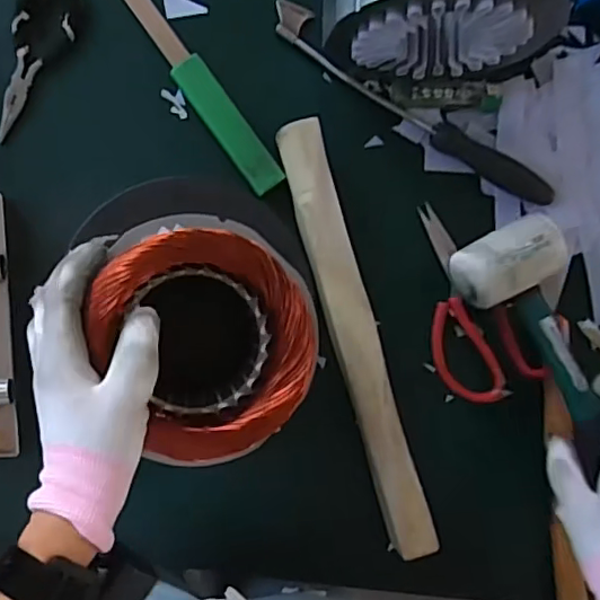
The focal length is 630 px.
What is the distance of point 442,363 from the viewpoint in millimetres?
517

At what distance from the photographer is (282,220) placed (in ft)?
1.616

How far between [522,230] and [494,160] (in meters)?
0.079

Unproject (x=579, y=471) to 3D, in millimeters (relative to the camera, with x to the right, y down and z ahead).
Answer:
(183, 116, 442)

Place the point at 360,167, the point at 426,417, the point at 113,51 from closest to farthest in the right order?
the point at 113,51 → the point at 360,167 → the point at 426,417

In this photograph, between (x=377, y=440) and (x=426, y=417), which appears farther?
(x=426, y=417)

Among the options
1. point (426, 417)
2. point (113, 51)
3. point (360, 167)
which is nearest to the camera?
point (113, 51)

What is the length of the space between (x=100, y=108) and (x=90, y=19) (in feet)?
0.216

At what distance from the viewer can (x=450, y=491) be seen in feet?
2.067

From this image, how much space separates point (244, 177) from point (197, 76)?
0.279ft

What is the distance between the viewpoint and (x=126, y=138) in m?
0.479

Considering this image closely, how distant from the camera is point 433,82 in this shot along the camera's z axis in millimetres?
512

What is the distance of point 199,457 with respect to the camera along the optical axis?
359 mm

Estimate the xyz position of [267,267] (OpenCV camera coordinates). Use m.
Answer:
(-0.019, -0.018, 0.356)

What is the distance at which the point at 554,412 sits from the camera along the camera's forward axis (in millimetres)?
521

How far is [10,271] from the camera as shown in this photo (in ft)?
1.472

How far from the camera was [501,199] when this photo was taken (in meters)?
0.531

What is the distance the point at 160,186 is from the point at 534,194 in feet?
0.959

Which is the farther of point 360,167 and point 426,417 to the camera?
point 426,417

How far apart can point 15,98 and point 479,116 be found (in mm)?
361

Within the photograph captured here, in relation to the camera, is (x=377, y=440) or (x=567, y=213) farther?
(x=567, y=213)

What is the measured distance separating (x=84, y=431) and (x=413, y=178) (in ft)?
1.091

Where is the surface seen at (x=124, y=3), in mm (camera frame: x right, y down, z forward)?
(-134, -225, 474)
